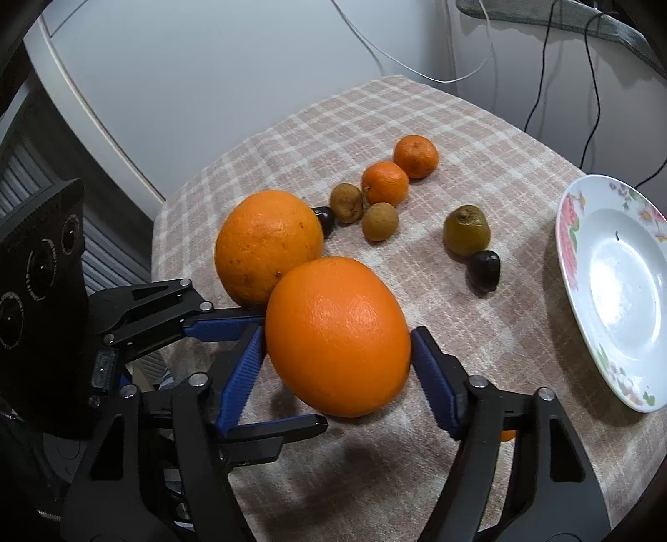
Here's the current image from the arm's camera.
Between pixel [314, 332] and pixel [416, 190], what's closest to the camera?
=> Pixel [314, 332]
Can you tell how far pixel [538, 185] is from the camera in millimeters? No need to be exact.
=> About 164 mm
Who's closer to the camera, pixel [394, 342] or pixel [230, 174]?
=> Pixel [394, 342]
